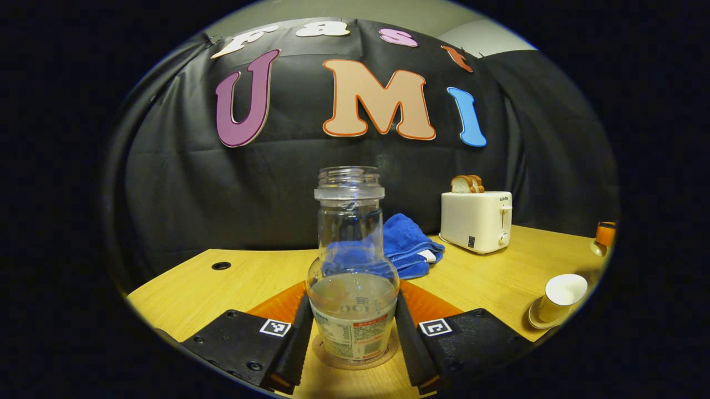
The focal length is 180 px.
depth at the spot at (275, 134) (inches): 14.8
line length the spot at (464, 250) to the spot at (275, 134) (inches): 22.4
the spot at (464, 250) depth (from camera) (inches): 14.4
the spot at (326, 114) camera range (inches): 15.3
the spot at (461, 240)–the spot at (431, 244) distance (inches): 4.7
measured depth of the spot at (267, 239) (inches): 16.8
